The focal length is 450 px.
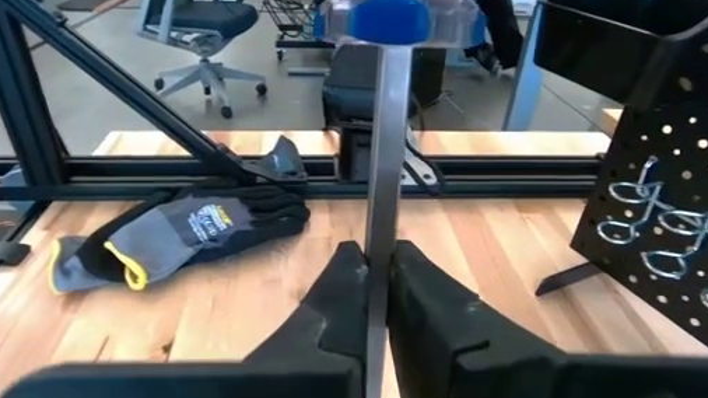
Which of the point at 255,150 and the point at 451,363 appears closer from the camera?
the point at 451,363

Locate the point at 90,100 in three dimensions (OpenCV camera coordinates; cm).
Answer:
(-161.5, -60.4, 267.9)

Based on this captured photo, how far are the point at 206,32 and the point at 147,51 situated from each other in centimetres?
112.7

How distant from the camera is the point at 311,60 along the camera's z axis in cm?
353.8

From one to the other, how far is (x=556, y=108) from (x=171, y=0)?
7.231ft

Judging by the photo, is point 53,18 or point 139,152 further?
point 139,152

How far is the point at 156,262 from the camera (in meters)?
0.401

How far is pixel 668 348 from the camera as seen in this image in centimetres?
38.0

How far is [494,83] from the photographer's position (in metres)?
3.170

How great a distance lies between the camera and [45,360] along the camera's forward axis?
1.090 ft

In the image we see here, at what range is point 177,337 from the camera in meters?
0.358

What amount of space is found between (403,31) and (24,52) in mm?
499

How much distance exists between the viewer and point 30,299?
1.250ft

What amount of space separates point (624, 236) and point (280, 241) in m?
0.313

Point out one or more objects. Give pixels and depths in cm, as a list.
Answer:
- bare shaft [378, 240]: 10.2 cm

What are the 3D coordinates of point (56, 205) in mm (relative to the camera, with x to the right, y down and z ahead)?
(-340, 7, 501)

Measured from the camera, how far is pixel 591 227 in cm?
41.5

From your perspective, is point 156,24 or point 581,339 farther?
point 156,24
